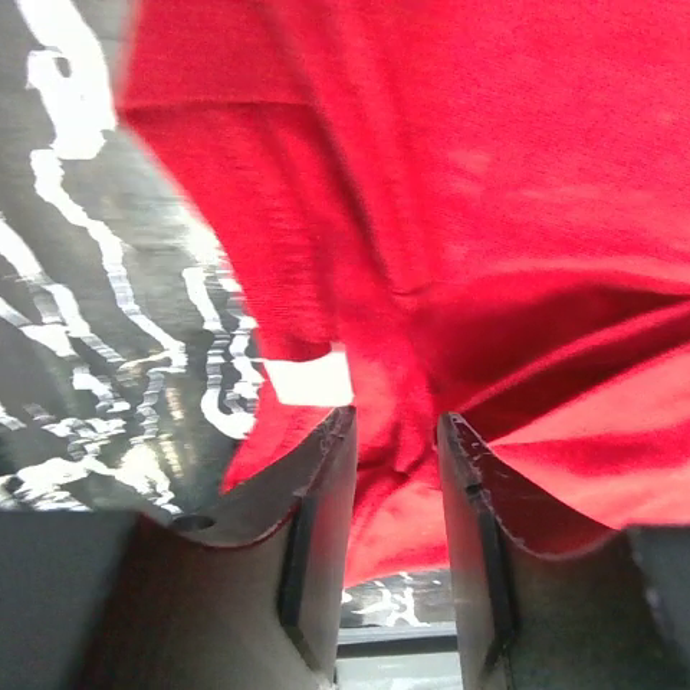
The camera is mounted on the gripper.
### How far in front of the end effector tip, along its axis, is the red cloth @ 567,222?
1.3 inches.

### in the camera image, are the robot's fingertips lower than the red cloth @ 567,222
Yes.

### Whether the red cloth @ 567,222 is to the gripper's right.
Yes.

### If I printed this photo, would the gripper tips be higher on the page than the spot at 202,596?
Yes.

